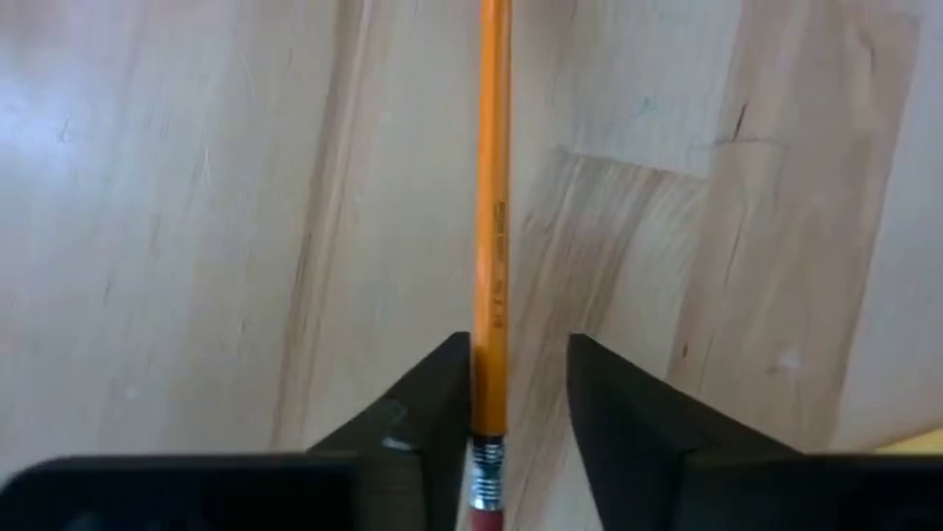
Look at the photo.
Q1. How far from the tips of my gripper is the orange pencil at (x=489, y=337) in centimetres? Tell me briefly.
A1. Estimated at 1.3 centimeters.

